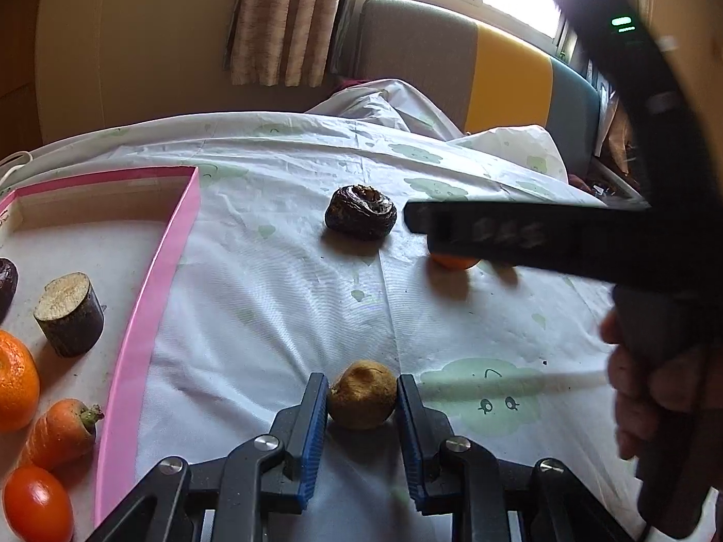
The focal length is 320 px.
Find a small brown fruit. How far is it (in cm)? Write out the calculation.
Location: (361, 394)
Opposite edges: (362, 359), (362, 430)
Span in the image = 430 − 359 = 71 px
Physical span ≈ 2.6 cm
Distance = focal length × physical span / span in the image = 320 × 2.6 / 71 = 11.7 cm
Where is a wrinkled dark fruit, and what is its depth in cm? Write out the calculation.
Location: (360, 218)
Opposite edges: (330, 201), (395, 223)
Span in the image = √((395 − 330)² + (223 − 201)²) = 69 px
Physical span ≈ 4.5 cm
Distance = focal length × physical span / span in the image = 320 × 4.5 / 69 = 20.9 cm
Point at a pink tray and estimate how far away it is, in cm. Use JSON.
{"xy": [162, 269], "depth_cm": 12.4}
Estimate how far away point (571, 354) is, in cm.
16.4
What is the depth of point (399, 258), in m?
0.198
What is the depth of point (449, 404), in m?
0.128
